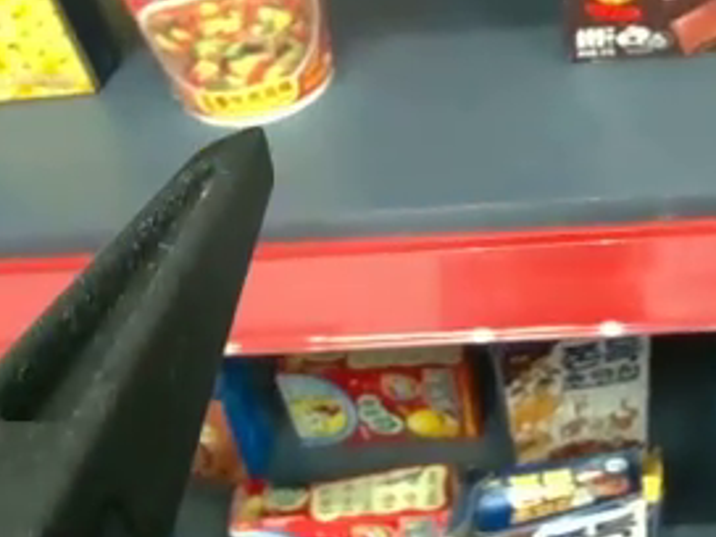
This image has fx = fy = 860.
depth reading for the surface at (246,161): 12.2 cm
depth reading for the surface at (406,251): 30.7 cm
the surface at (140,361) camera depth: 9.3 cm
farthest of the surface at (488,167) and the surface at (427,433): the surface at (427,433)
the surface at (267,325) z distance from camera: 32.9 cm
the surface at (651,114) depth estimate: 32.3 cm
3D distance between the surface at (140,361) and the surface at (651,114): 27.6 cm
